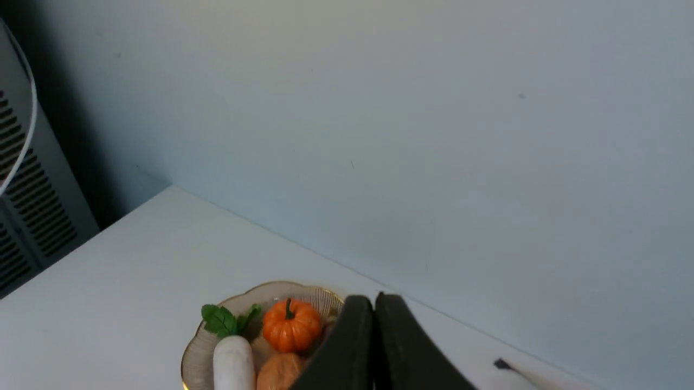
Point (555,329) closer than the grey ventilated appliance? Return a boolean. If it isn't there, say "can't see it". -> true
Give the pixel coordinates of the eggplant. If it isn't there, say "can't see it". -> can't see it
